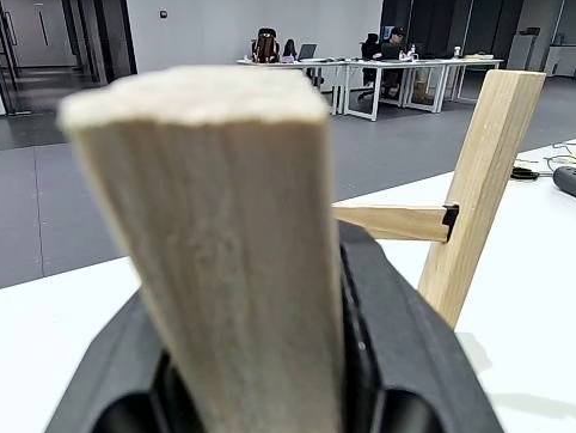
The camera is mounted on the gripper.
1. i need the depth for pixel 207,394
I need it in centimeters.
Looks like 6.1 cm.
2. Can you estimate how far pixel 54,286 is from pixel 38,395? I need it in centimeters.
roughly 14.8 cm
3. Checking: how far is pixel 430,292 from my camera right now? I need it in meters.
Somewhere near 0.223 m.
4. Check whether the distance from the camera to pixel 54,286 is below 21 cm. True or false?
False
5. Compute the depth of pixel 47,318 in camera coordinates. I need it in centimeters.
That's 34.5 cm.
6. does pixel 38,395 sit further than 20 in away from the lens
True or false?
False
